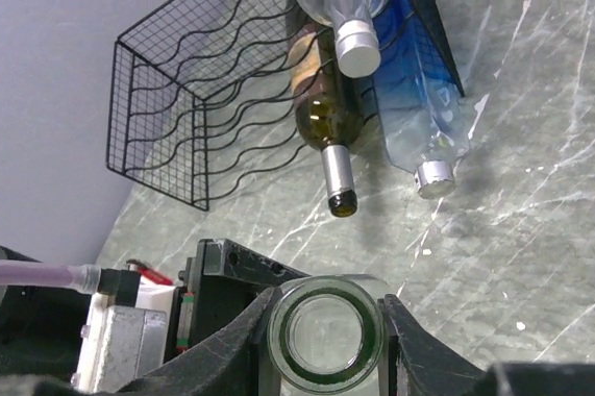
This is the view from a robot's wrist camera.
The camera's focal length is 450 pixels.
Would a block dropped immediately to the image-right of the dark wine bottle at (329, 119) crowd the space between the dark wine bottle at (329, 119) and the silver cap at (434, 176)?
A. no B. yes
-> B
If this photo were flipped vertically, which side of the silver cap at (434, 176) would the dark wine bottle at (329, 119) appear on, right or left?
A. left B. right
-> A
